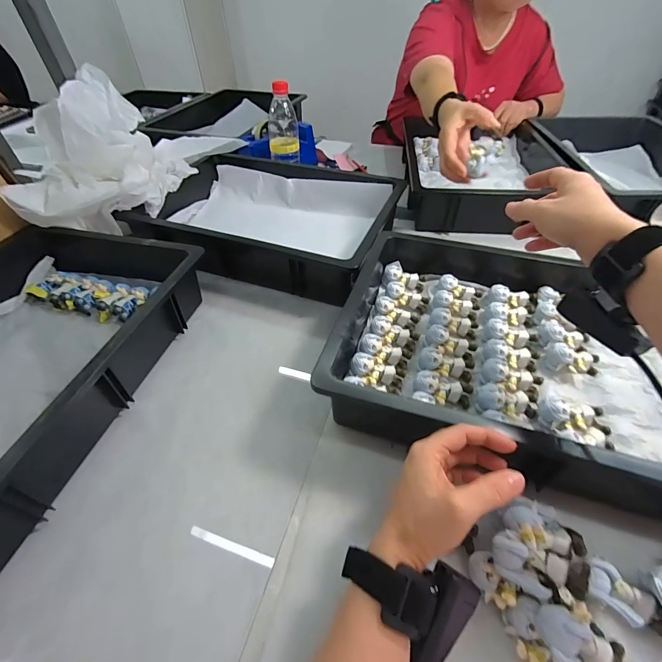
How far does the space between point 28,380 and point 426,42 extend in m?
1.00

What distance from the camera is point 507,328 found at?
1.431ft

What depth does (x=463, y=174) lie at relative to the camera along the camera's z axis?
491 millimetres

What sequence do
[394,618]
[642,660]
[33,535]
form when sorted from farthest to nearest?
[33,535]
[642,660]
[394,618]

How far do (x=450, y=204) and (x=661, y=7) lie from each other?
6.138 feet

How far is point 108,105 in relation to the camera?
0.53m

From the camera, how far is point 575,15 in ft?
5.60

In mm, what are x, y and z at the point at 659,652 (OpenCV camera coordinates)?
(248, 243, 263)

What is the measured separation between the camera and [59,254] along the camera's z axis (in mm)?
565

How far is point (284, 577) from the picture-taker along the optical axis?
302mm

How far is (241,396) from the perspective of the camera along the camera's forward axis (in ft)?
1.43

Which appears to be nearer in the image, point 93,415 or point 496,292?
point 93,415

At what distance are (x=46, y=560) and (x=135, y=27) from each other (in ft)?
8.64

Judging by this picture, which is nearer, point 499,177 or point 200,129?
point 499,177

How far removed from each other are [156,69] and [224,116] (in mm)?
1573

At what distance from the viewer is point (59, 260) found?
57.0 cm

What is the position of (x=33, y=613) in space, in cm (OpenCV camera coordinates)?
(-25.1, 23.9, 28.9)

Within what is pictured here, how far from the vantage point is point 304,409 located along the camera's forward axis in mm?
420

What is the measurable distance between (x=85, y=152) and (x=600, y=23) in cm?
235.1

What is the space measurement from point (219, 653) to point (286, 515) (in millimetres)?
109

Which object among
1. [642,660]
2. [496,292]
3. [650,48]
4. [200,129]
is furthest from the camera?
[650,48]

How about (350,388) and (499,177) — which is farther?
(499,177)

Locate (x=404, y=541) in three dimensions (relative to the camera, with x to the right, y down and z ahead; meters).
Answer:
(0.050, 0.143, 0.235)
